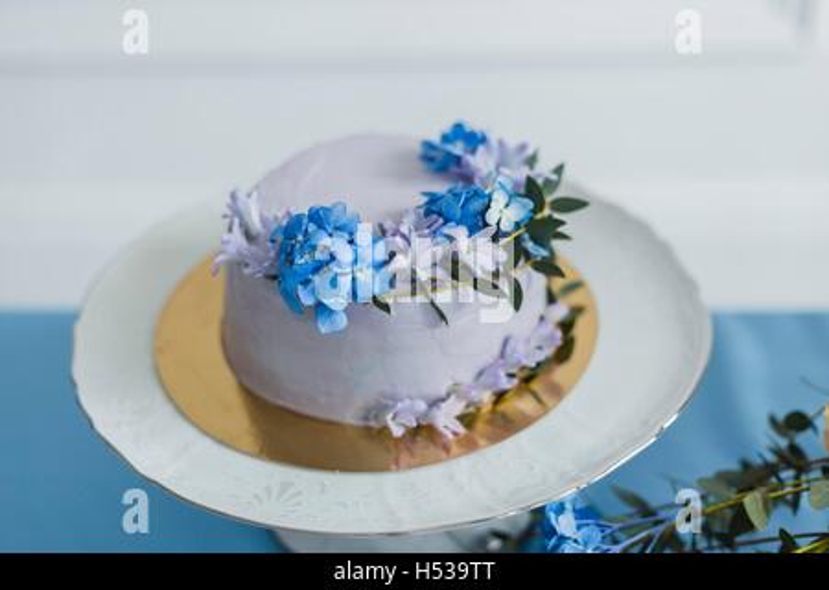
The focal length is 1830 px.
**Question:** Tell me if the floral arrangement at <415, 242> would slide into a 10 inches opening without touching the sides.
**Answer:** yes

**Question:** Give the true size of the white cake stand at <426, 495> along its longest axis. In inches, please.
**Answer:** 11.8

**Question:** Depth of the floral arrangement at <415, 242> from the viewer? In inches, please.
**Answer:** 33.6

